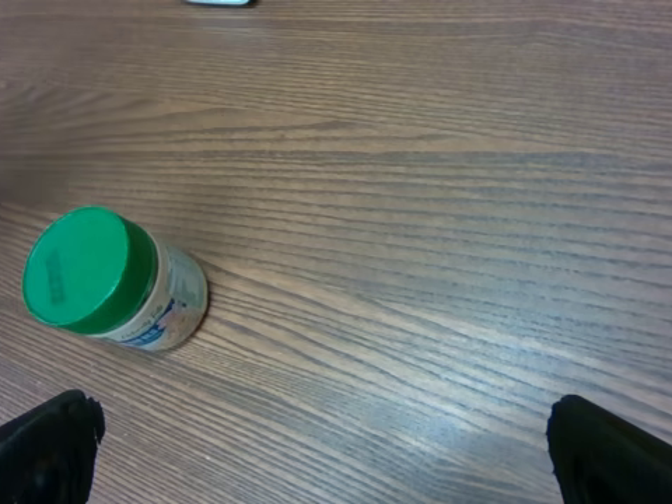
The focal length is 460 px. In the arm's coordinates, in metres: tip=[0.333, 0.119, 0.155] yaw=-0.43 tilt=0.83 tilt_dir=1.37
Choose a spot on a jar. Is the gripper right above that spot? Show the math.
Jar: pixel (115, 286)
Going straight down, the gripper lands at: (407, 425)
Error right in the picture ~ -0.131 m
Error up in the picture ~ 0.062 m
Picture right, in the arm's axes = (cos(yaw), sin(yaw)) = (cos(-0.43), sin(-0.43)) = (0.909, -0.417)
Picture up, in the arm's axes = (-sin(yaw), cos(yaw)) = (0.417, 0.909)
Move = error right * picture right + error up * picture up = -0.131 * (0.909, -0.417) + 0.062 * (0.417, 0.909) = (-0.093, 0.111) m
Target = tip + move = (0.333, 0.119) + (-0.093, 0.111) = (0.240, 0.230) m
Distance to move = sqrt((-0.093)**2 + 0.111**2) = 0.145 m
Lined up (within 0.02 m)? 0.145 >= 0.02, so no
